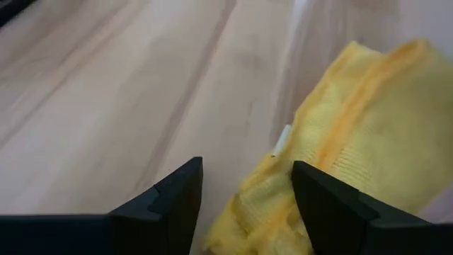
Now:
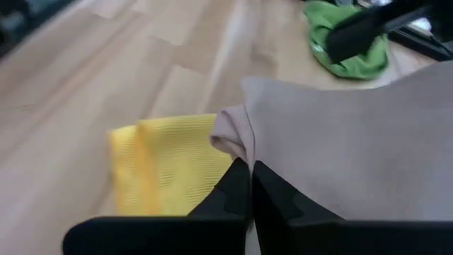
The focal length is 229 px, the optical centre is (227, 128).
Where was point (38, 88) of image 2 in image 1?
[67, 36]
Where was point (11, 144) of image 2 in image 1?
[31, 106]
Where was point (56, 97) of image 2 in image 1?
[87, 46]
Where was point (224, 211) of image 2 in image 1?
on the gripper
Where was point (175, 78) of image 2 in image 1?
[241, 11]
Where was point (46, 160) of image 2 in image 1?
[71, 126]
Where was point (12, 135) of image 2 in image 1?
[33, 95]
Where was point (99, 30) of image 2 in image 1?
out of view
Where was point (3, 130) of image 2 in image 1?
[24, 89]
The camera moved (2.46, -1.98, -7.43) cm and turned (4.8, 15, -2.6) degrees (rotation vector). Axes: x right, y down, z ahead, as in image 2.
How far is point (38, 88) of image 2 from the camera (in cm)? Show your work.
In image 1: (67, 36)
Lens distortion: small
With the camera's turn undone = (67, 36) rotated by (-4.8, -15, 2.6) degrees = (-31, 27)
Shift in x = -31 - 38 = -69 px
Pixels from centre = -31 - 227 = -258 px
Depth = (focal length × move right - pixels from centre × move ahead) / shift = (229 × 2.46 - (-258) × (-7.43)) / (-69) = (563.34 - 1916.94) / (-69) = -1353.6 / (-69) = 19.6 cm
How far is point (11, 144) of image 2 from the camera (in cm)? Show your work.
In image 1: (31, 106)
Lens distortion: small
With the camera's turn undone = (31, 106) rotated by (-4.8, -15, 2.6) degrees = (-103, 108)
Shift in x = -103 - 11 = -114 px
Pixels from centre = -103 - 227 = -330 px
Depth = (focal length × move right - pixels from centre × move ahead) / shift = (229 × 2.46 - (-330) × (-7.43)) / (-114) = (563.34 - 2451.9) / (-114) = -1888.56 / (-114) = 16.6 cm
